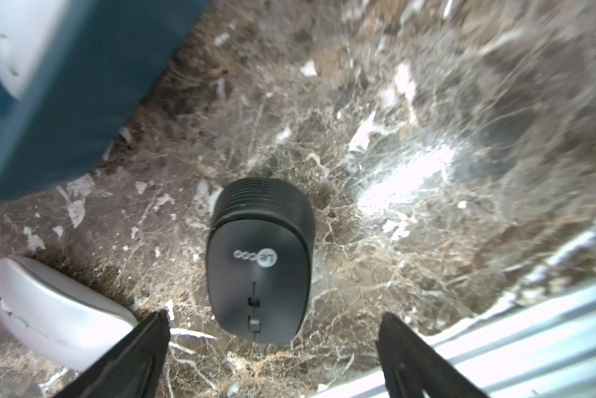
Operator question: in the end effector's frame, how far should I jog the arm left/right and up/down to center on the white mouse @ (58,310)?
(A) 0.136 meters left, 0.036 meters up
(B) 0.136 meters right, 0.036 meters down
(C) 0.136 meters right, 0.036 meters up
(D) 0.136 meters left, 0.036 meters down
D
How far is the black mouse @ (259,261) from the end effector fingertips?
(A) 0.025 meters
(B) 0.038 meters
A
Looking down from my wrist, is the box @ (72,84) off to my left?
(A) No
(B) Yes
B
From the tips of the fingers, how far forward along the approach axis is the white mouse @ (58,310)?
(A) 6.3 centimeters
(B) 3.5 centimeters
B
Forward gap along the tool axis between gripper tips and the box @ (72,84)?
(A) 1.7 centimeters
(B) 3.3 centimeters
A
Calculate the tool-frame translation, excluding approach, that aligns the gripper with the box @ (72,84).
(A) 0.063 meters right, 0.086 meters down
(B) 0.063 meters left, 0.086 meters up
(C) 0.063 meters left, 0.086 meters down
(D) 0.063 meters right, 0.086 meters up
B
